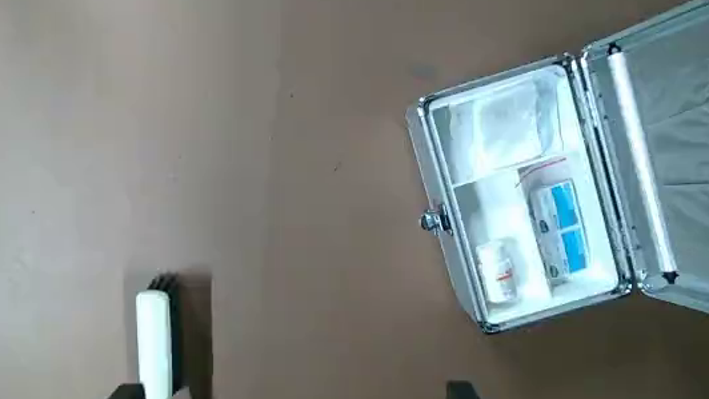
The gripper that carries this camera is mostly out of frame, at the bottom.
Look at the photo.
What is the depth value of the bottle at <497, 271>?
1) 10.9 in
2) 20.4 in
2
how far left or right do the fingers have to go to be in line with the blue-and-white pack at <561, 231>
1) left 9.7 in
2) right 9.7 in
2
Where's the bottle at <497, 271> relative to the claw, left or right?
1) left
2) right
2
How far into the scene is the blue-and-white pack at <561, 231>, counting from the camera?
1) 50.0 in
2) 32.3 in
3) 20.8 in
4) 13.5 in
3
